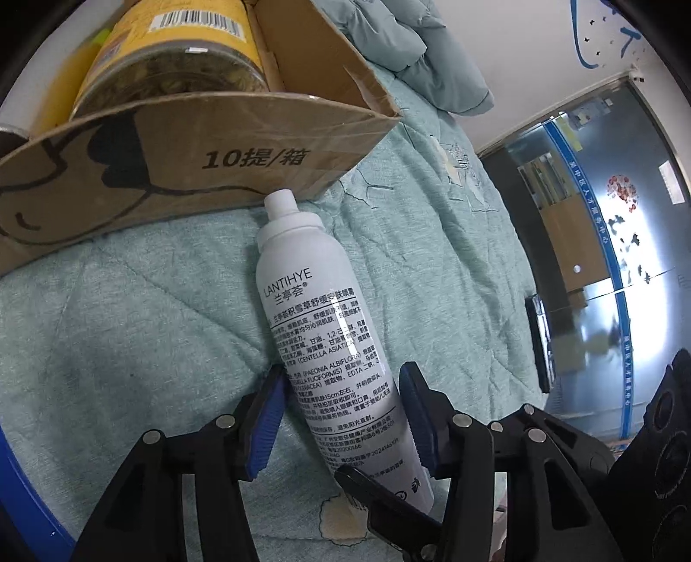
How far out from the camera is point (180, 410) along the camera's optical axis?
87 mm

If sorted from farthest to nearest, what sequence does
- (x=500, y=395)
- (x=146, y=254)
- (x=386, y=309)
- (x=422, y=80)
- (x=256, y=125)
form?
(x=422, y=80) → (x=500, y=395) → (x=386, y=309) → (x=146, y=254) → (x=256, y=125)

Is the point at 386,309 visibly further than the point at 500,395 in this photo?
No

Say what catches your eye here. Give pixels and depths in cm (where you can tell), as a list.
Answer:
- glass door (605,260)
- cardboard box (173,173): 7.0 cm
- white LANTIHYE spray bottle (322,346): 9.6 cm

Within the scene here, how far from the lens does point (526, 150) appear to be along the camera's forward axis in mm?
1534

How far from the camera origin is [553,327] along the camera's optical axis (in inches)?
67.56

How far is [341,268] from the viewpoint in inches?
4.16

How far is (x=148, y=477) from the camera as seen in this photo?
43 millimetres

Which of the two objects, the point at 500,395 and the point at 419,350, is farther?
the point at 500,395

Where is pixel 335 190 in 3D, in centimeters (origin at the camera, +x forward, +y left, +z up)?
(16.4, 0.6, 7.1)

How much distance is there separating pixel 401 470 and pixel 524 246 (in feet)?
7.534

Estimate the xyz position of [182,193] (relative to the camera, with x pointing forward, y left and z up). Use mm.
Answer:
(84, 64, 42)

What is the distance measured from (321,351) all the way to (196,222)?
0.277 ft

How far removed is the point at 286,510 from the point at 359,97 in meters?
0.211

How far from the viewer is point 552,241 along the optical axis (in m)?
1.601

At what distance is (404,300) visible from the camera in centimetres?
17.4

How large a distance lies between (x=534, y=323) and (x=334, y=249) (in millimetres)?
393

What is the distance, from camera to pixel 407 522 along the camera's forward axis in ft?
0.206
